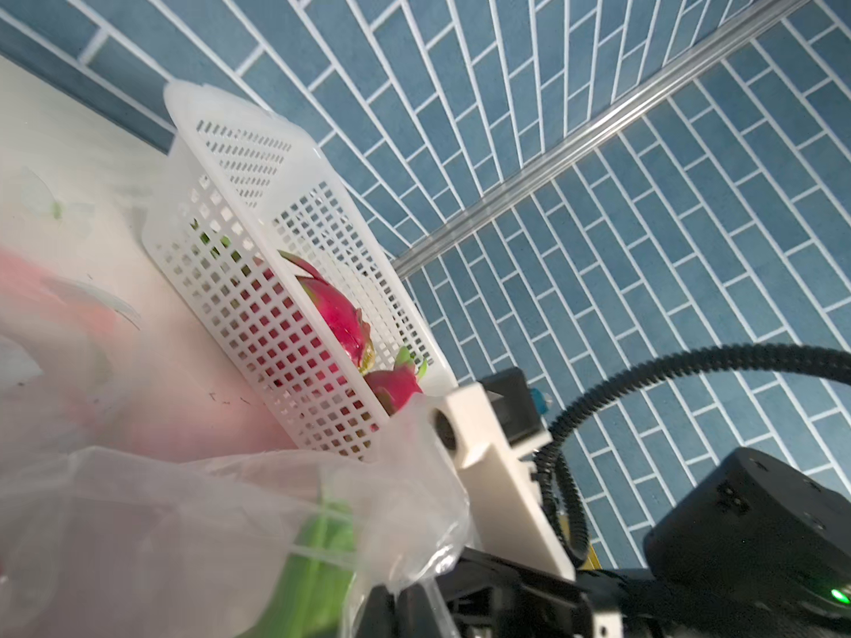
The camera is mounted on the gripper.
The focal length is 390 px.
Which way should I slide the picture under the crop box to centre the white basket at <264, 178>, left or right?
right
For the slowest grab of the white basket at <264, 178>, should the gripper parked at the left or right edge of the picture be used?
right
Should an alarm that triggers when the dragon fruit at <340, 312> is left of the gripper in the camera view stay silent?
no
